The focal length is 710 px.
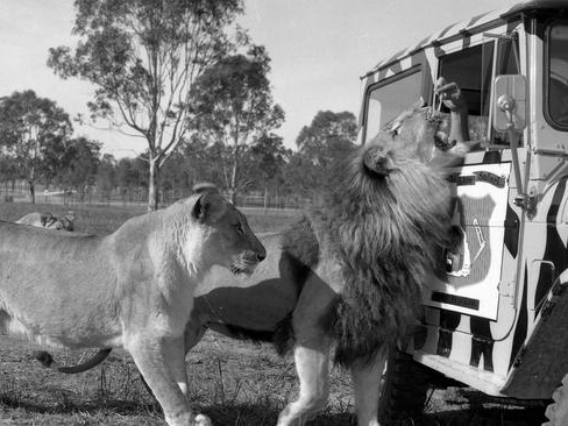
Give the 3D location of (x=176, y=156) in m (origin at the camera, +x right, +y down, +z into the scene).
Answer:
(-8.91, -4.68, 59.47)

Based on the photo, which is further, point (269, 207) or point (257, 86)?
point (269, 207)

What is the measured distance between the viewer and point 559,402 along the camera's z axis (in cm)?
284

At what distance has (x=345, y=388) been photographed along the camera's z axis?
6079mm

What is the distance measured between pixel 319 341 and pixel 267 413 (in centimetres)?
109

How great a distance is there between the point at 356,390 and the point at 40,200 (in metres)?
75.0

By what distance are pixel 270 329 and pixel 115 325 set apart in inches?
37.0

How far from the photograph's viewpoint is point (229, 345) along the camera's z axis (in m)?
7.63

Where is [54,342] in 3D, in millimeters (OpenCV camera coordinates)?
(-1428, 807, 4489)

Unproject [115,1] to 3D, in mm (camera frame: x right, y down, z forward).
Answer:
(-7606, -9563, 32593)

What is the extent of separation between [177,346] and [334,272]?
42.7 inches

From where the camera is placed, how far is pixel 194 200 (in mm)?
4353

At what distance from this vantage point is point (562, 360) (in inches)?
129

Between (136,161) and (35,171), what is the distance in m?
9.42

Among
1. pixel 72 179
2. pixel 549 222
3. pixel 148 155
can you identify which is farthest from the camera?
pixel 72 179

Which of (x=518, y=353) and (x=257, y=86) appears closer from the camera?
(x=518, y=353)

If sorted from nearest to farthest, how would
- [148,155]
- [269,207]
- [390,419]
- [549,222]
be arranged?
1. [549,222]
2. [390,419]
3. [148,155]
4. [269,207]

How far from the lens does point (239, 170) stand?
158 ft

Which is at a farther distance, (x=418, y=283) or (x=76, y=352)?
(x=76, y=352)

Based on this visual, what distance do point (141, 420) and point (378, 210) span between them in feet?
6.88

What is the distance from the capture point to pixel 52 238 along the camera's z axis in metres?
4.68

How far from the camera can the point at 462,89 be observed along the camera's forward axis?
4.94m

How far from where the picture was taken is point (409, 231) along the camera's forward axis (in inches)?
157
